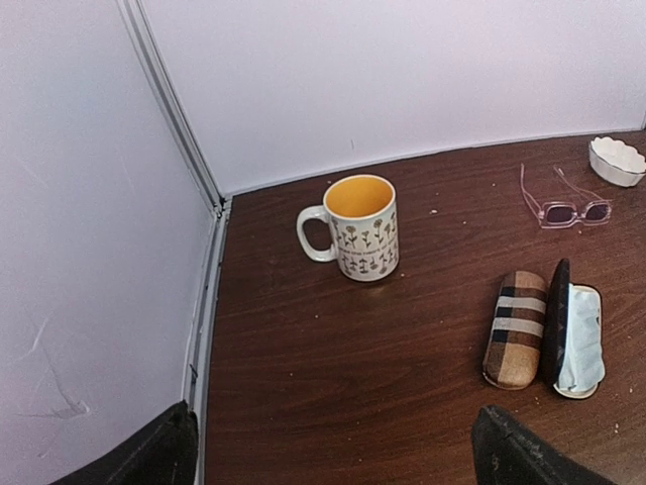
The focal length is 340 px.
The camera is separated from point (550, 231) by 46.4 centimeters.
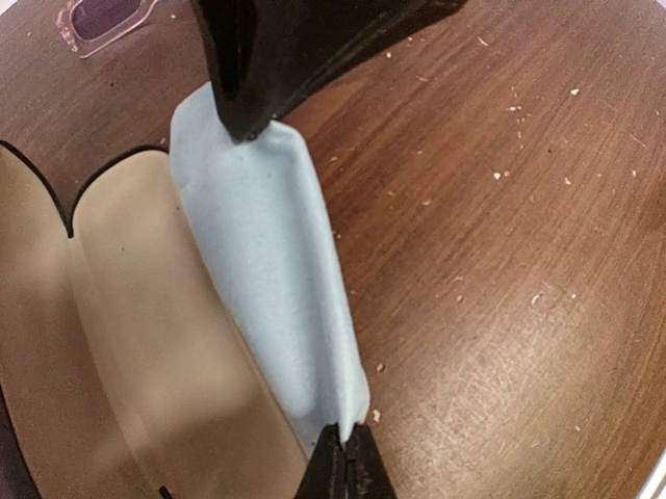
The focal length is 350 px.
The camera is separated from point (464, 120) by 16.3 centimeters.
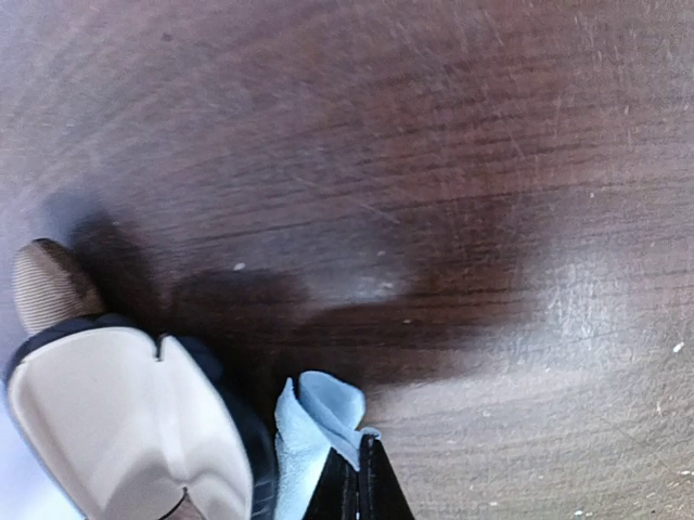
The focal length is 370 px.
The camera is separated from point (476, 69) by 6.7 centimeters.
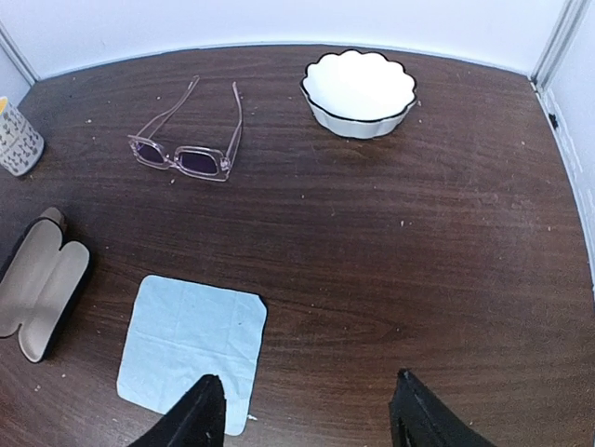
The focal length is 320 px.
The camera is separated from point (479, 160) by 34.0 centimeters.
